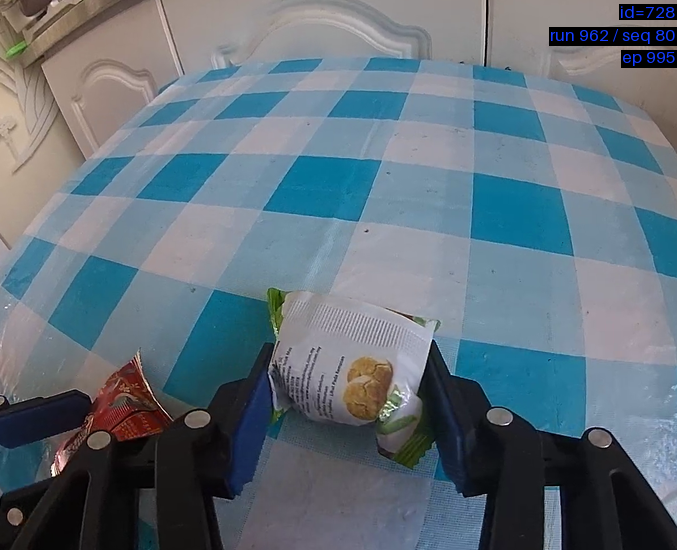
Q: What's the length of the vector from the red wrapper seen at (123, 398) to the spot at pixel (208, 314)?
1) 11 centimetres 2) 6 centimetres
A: 2
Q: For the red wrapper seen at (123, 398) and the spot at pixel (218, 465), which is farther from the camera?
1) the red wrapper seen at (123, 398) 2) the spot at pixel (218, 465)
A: 1
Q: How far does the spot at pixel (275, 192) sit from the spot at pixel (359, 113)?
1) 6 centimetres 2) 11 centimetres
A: 2
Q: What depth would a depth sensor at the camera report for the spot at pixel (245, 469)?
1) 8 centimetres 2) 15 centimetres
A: 1
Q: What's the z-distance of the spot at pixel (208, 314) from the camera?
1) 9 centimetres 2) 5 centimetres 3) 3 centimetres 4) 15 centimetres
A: 4
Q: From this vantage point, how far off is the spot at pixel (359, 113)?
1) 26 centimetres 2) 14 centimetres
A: 1
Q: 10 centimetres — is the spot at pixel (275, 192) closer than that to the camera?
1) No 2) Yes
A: 1
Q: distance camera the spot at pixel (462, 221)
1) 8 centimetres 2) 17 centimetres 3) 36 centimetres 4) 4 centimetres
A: 2
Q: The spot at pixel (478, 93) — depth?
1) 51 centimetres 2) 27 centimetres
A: 2
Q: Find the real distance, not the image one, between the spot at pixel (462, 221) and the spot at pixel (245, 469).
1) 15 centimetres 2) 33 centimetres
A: 1
